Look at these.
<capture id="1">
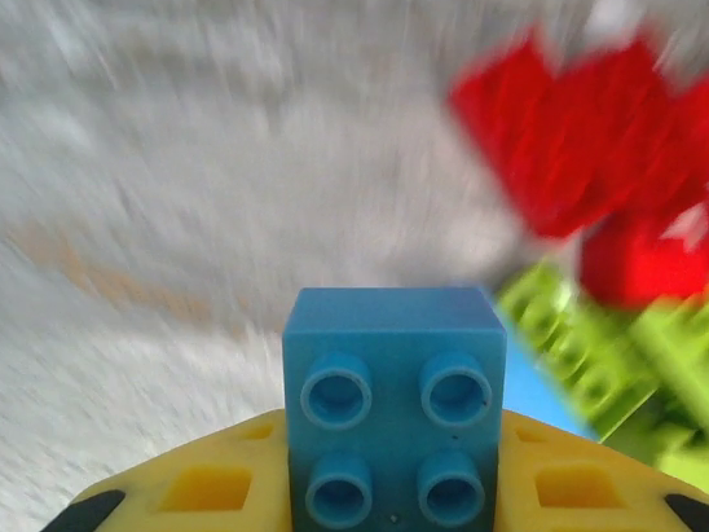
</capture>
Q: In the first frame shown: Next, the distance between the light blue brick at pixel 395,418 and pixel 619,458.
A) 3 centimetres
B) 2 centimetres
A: A) 3 centimetres
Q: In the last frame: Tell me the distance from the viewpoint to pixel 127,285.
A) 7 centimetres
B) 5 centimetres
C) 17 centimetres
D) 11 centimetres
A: C) 17 centimetres
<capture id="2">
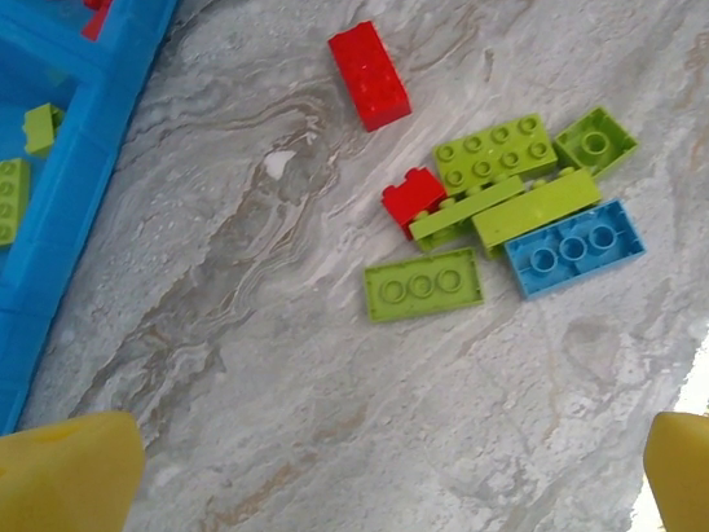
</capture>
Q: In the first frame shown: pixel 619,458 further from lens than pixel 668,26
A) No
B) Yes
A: A) No
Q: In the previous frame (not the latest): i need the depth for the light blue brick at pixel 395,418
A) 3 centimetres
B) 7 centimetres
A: B) 7 centimetres
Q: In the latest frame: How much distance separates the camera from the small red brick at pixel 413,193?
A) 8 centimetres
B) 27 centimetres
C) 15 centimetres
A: B) 27 centimetres
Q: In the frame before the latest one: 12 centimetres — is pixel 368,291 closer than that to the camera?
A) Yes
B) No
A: A) Yes
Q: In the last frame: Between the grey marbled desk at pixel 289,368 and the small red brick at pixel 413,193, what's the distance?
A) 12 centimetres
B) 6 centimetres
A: A) 12 centimetres
